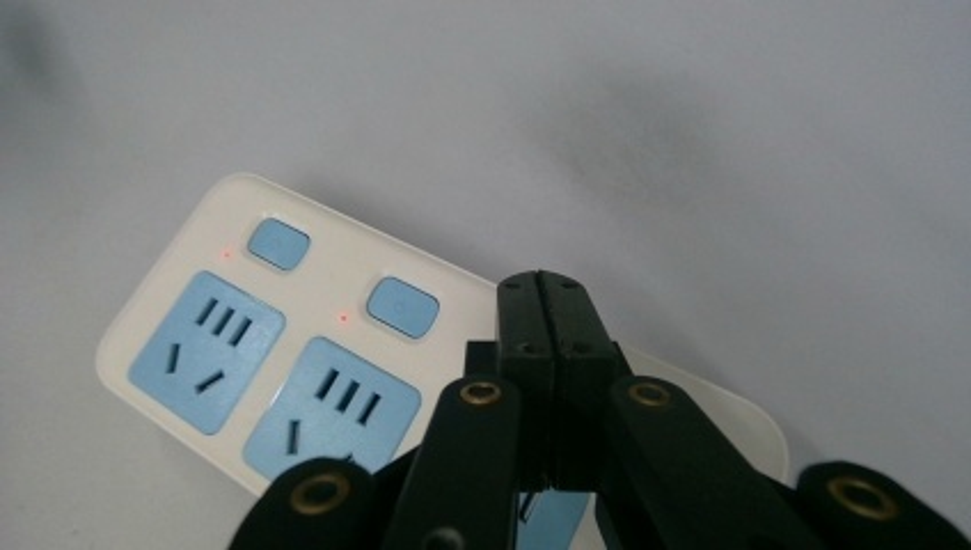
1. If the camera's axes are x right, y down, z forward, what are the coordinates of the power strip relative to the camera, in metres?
[-0.048, 0.013, 0.125]
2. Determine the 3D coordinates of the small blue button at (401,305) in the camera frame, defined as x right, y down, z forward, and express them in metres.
[-0.020, 0.007, 0.121]
